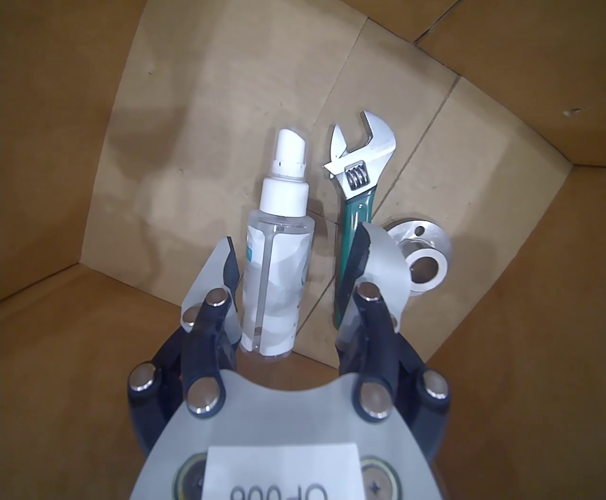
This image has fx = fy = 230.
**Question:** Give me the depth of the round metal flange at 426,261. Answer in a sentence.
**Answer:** Along the camera's viewing axis, the round metal flange at 426,261 is 15.1 centimeters out.

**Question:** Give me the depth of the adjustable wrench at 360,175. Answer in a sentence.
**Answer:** Along the camera's viewing axis, the adjustable wrench at 360,175 is 14.2 centimeters out.

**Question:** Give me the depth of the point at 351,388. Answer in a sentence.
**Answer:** Along the camera's viewing axis, the point at 351,388 is 6.2 centimeters out.

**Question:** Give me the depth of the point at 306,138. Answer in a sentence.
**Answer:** Along the camera's viewing axis, the point at 306,138 is 14.0 centimeters out.

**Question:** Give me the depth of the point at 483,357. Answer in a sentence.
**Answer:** Along the camera's viewing axis, the point at 483,357 is 15.1 centimeters out.

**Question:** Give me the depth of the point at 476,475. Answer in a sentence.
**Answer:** Along the camera's viewing axis, the point at 476,475 is 11.9 centimeters out.

